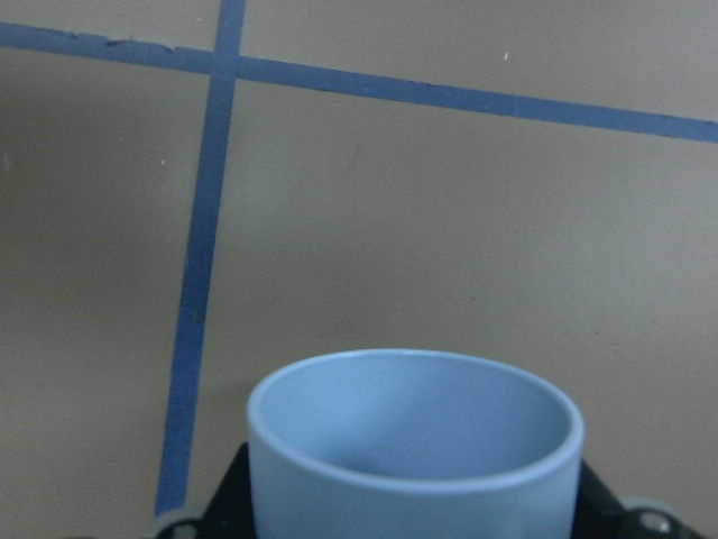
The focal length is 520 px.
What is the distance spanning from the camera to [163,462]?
0.181m

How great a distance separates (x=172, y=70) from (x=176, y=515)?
165 millimetres

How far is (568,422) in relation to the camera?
0.568 ft

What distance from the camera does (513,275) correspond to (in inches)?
8.23

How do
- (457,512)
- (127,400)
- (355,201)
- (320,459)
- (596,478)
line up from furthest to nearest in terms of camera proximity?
(355,201) → (127,400) → (320,459) → (596,478) → (457,512)

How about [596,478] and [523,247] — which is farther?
[523,247]

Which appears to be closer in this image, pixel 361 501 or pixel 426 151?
pixel 361 501

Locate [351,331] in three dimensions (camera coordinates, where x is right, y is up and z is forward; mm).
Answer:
(-3, -23, 197)

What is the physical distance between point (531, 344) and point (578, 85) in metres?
0.115

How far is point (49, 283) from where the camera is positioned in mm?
185

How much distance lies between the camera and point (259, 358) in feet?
0.627

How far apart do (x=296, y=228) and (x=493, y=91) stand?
10.2cm

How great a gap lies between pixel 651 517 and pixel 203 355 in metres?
0.144

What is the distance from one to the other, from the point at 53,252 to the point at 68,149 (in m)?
0.039

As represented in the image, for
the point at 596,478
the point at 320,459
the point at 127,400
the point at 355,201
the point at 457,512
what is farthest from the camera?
the point at 355,201

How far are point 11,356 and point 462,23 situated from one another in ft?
0.716

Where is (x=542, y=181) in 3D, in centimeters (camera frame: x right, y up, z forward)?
(7.6, 3.7, 21.7)

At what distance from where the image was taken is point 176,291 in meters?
0.191

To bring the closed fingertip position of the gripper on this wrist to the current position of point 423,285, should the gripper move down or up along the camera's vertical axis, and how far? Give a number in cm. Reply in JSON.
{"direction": "up", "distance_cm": 5.2}

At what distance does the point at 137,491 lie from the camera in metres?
0.179

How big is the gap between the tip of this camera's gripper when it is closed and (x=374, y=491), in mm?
66

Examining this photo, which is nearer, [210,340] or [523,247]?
[210,340]

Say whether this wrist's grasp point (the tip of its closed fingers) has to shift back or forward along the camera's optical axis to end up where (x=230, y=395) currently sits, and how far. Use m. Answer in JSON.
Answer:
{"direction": "forward", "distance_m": 0.027}

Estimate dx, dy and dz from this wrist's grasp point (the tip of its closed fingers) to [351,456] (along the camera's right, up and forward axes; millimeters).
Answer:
(-15, 2, -4)

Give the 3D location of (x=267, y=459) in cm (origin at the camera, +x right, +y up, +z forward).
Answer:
(-2.1, -4.2, 11.5)

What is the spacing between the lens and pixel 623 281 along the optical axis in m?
0.215

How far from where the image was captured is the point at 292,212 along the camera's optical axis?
0.659ft
